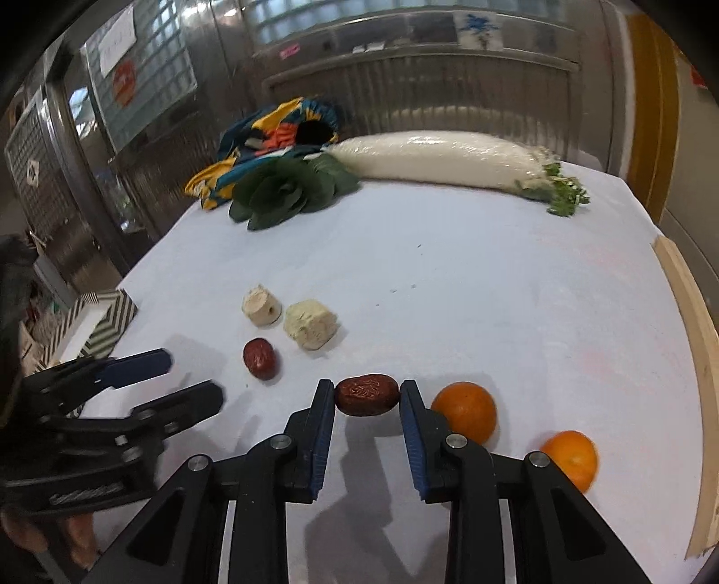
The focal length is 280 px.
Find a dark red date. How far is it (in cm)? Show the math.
Position in the image: (367, 394)
Edge pixels: (365, 374), (369, 416)
Apparent size = √((369 - 365)² + (416 - 374)²) = 42 px
True size ≈ 1.9 cm
Depth = focal length · true size / apparent size = 280 · 1.9 / 42 = 12.7 cm
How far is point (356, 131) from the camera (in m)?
0.48
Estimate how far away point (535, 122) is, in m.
0.34
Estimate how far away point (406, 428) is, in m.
0.10
